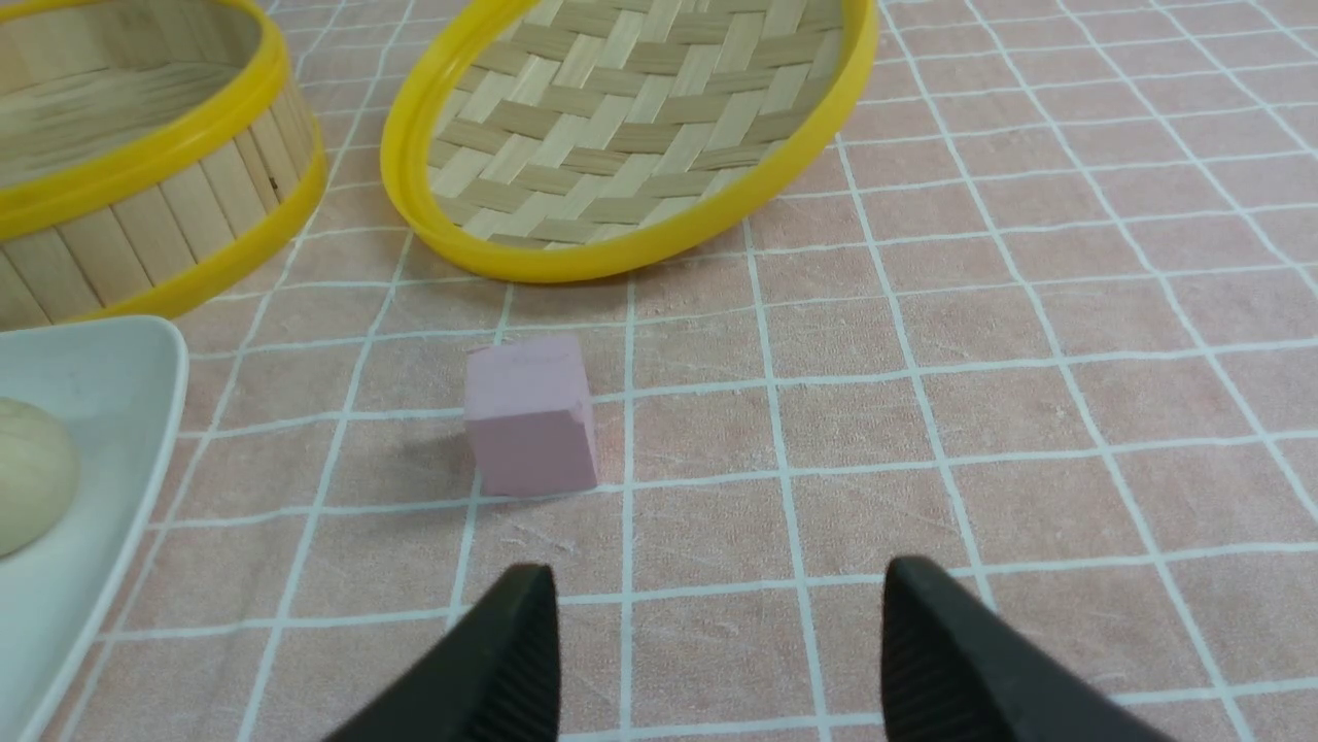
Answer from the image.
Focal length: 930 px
Prompt: Could you tell me the width of the pink cube at pixel (528, 415) in centimetres? Digits only.
Response: 3.7

